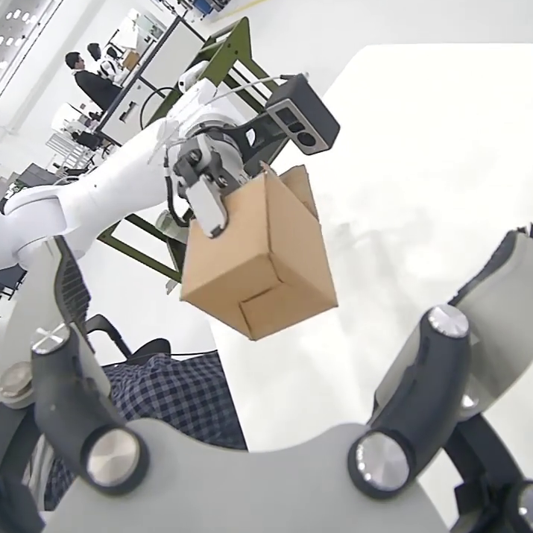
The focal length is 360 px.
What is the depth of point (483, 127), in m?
0.41
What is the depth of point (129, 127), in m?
1.69
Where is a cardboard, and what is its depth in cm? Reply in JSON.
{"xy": [262, 276], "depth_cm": 23.8}
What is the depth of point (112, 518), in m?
0.05
